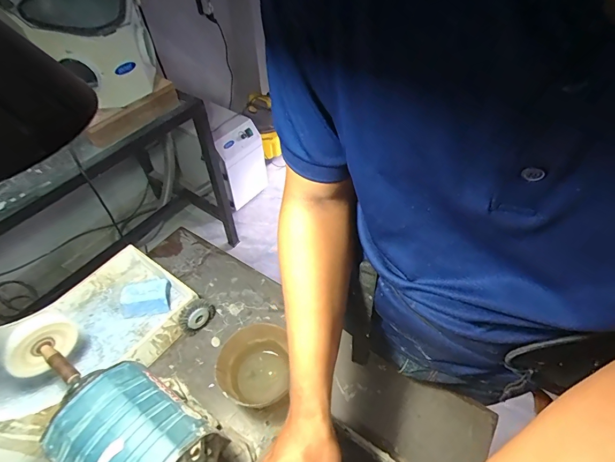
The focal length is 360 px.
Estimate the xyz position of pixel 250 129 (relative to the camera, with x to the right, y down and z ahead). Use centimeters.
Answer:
(-26.8, -47.6, 168.3)

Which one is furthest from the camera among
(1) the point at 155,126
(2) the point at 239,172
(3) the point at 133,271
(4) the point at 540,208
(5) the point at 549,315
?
(2) the point at 239,172

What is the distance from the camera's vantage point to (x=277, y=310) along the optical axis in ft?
2.230

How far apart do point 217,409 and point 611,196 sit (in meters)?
0.563

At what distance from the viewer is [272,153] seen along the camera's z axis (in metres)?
1.998

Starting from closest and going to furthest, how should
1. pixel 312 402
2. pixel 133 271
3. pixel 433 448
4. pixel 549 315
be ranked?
pixel 549 315, pixel 312 402, pixel 433 448, pixel 133 271

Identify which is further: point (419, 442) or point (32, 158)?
point (419, 442)

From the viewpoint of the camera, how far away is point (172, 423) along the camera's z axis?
0.395 metres

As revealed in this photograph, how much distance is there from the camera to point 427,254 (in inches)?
13.46

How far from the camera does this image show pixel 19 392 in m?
0.546

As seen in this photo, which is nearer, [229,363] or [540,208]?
[540,208]

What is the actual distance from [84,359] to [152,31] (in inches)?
47.50

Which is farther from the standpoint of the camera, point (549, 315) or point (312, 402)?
point (312, 402)

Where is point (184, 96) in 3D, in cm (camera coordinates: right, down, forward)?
(-40.9, -44.7, 119.6)

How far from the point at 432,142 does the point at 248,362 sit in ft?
1.564

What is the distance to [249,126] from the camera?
1.678m

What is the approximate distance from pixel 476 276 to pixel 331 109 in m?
0.197

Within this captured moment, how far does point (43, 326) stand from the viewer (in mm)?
490

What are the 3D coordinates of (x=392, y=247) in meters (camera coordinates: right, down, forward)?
(0.085, 0.016, 0.357)

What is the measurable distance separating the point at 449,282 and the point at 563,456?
0.166 m

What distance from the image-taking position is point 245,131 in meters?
1.673

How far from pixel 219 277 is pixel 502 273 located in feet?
1.775

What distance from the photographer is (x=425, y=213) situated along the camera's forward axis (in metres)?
0.317
